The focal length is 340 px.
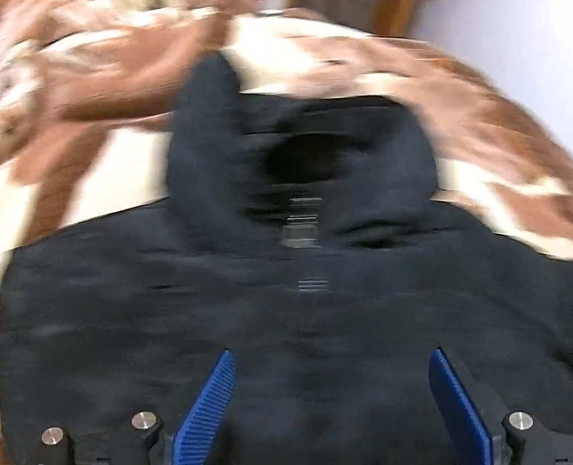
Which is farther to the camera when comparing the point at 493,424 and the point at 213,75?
the point at 213,75

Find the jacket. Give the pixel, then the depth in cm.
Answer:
[313, 335], 20.5 cm

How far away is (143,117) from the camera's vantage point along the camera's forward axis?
44.4 cm

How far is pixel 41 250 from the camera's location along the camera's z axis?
0.715ft

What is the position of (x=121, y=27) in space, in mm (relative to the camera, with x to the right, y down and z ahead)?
(-275, -332, 433)

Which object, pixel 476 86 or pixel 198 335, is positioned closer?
pixel 198 335

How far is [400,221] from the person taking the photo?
291mm

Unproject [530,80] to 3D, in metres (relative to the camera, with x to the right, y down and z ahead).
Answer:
(1.161, -0.790, 1.246)

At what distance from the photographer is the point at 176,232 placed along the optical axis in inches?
10.45

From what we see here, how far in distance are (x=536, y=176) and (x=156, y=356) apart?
63.9 cm

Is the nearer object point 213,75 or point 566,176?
point 213,75

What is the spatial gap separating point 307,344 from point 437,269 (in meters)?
0.149

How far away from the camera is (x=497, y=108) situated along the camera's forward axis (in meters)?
0.641

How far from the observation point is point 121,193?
0.327 meters

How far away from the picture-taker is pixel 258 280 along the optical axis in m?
0.241

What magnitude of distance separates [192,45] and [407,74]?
425 millimetres

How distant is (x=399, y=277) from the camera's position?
270 mm

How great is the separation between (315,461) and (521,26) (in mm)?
2023
